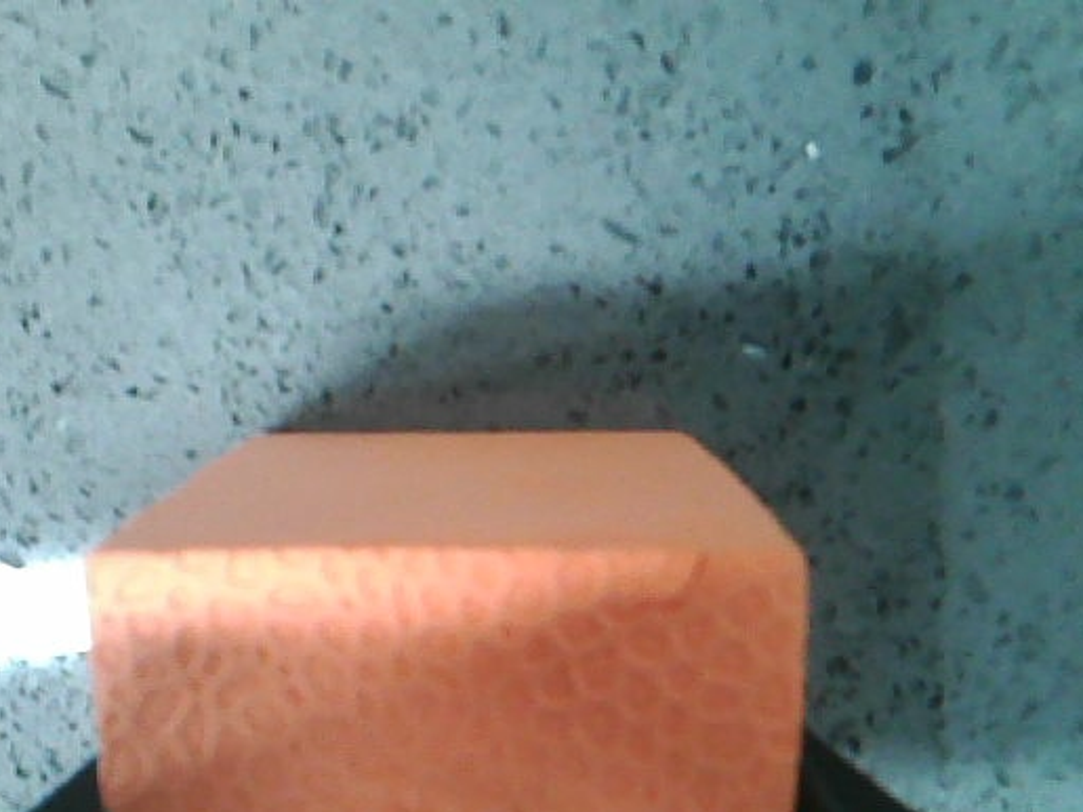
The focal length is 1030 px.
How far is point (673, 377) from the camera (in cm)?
14.3
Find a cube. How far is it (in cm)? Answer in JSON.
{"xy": [446, 716], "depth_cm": 8.6}
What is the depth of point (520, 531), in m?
0.088
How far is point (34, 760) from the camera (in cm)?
16.0
